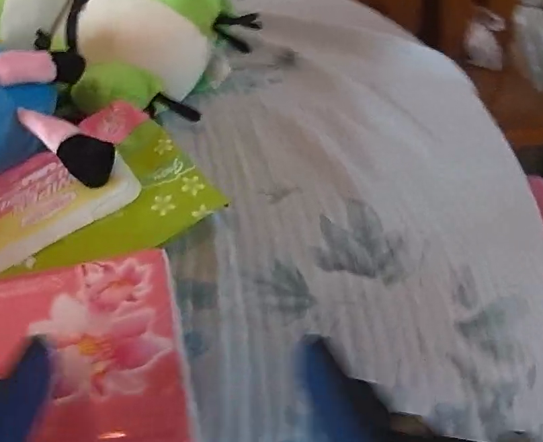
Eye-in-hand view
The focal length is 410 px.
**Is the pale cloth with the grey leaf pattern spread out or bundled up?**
Spread out

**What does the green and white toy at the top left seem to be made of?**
It seems to be made of soft plush fabric.

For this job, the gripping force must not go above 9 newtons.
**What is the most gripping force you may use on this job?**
I may use at most 9 newtons of gripping force.

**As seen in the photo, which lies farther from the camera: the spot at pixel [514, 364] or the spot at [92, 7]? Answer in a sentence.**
The farther one is the spot at [92, 7].

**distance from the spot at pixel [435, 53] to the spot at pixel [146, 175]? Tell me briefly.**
About 33.8 centimeters.

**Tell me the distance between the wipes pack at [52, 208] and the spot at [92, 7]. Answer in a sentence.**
They're about 17.0 centimeters apart.

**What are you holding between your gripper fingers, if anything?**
Nothing, it seems

